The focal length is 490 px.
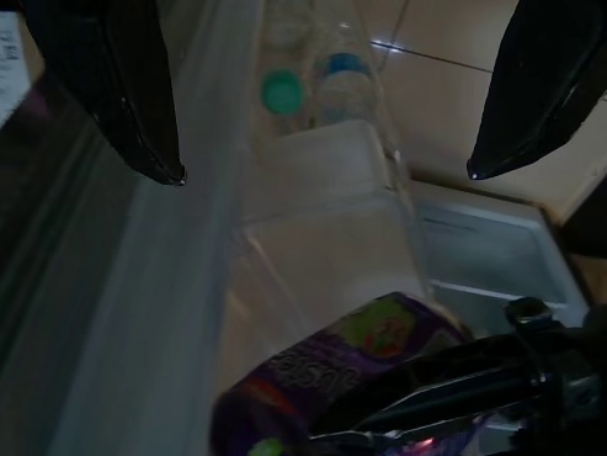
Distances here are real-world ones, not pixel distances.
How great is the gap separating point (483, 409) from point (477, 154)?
0.273 feet

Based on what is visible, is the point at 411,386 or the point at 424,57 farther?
the point at 424,57

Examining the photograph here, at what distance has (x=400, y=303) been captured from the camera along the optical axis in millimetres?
191

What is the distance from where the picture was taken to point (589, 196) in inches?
36.11

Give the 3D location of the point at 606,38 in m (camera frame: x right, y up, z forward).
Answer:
(0.041, 0.025, 0.067)

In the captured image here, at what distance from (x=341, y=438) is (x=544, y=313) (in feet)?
0.28

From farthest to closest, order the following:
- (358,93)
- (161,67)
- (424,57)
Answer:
(424,57) > (358,93) > (161,67)

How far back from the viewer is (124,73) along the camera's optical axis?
7.4 cm

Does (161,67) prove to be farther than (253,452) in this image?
No

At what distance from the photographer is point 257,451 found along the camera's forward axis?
148mm

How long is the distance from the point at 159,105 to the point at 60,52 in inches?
0.94

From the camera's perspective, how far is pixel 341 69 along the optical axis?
415 millimetres

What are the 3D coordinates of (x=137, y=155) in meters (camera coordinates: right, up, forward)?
(-0.031, 0.014, 0.090)

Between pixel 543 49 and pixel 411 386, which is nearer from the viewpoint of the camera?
pixel 543 49

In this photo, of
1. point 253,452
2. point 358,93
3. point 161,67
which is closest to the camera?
point 161,67

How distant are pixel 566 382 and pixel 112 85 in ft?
0.48

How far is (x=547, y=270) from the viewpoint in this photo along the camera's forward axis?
2.912ft

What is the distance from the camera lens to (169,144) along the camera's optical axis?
0.319ft

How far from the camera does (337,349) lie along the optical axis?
0.17 metres

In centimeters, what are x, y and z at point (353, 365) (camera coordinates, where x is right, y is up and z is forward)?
(1.7, -4.8, 16.7)

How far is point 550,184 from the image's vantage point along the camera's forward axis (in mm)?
904

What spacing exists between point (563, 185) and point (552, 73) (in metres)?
0.94

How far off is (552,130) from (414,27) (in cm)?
74.0
